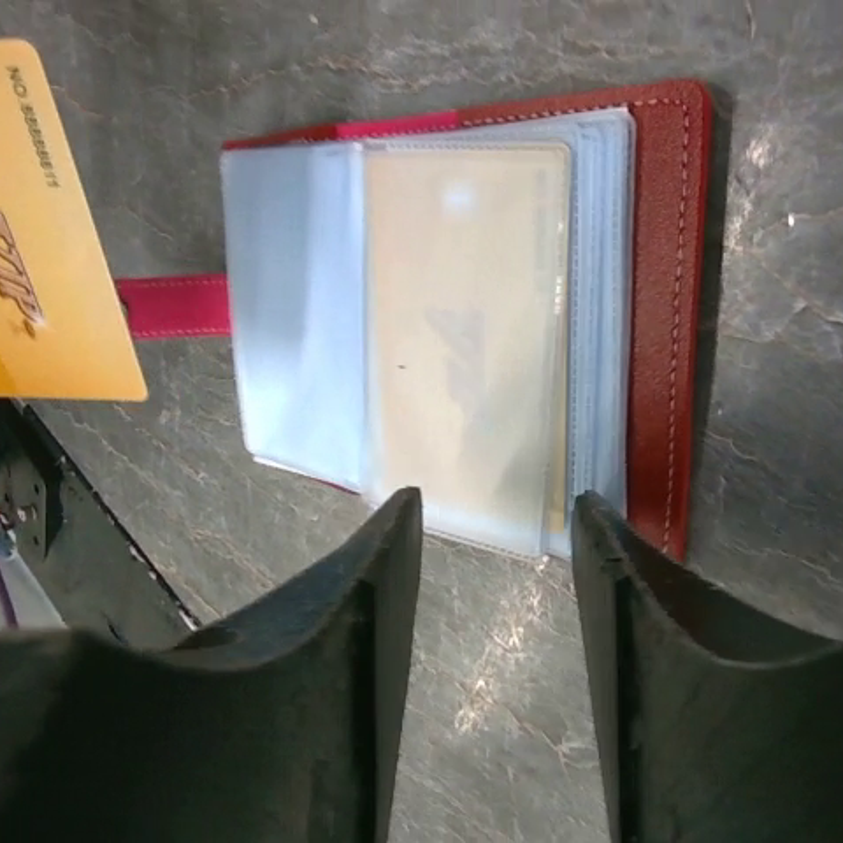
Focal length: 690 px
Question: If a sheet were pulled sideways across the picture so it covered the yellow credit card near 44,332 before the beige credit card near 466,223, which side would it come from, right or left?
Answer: Left.

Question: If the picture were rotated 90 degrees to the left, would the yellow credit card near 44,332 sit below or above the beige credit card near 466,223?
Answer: Below.

